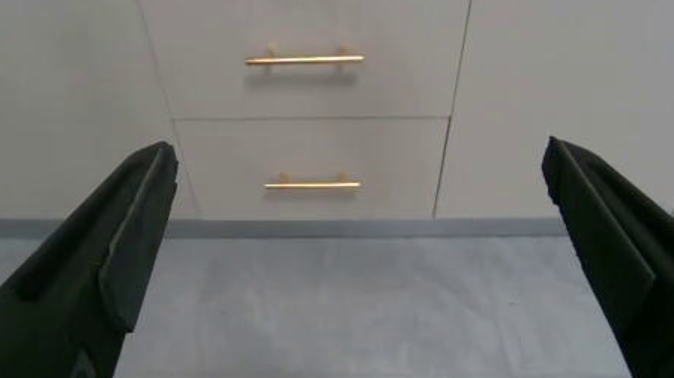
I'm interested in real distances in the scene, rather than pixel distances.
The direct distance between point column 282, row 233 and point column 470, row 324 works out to 37.5 centimeters.
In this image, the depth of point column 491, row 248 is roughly 92.3 centimeters.
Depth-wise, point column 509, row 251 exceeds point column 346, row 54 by 24.2 centimeters.
